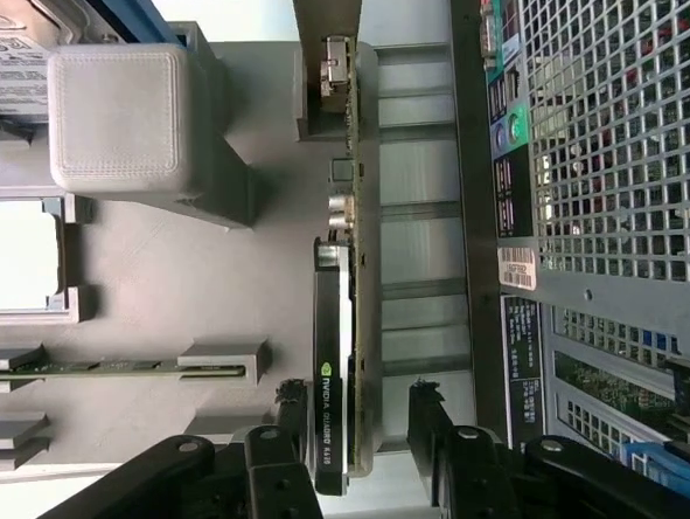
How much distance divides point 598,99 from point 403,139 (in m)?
0.110

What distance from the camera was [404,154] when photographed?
236 millimetres

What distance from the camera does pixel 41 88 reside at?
16.7cm

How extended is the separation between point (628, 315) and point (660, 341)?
0.012 metres

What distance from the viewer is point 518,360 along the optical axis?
0.736 feet

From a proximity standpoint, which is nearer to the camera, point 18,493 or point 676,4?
point 676,4

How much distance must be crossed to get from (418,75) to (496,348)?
0.466 feet

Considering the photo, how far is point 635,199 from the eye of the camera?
0.125m

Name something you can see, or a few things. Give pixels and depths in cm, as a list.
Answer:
- grey holder [301,103]: 19.0 cm
- computer case [599,127]: 13.7 cm
- gpu [334,316]: 15.6 cm

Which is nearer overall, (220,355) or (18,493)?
(220,355)

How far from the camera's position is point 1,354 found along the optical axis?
210 millimetres

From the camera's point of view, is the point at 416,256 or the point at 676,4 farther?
the point at 416,256

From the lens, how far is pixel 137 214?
22.6cm

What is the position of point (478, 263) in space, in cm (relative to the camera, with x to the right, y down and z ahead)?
(6.4, 0.2, 22.3)

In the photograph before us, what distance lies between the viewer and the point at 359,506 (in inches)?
9.50

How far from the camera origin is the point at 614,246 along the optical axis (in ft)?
0.451

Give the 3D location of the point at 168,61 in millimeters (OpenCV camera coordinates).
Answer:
(-34, -39, 89)

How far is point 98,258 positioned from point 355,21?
0.169 m
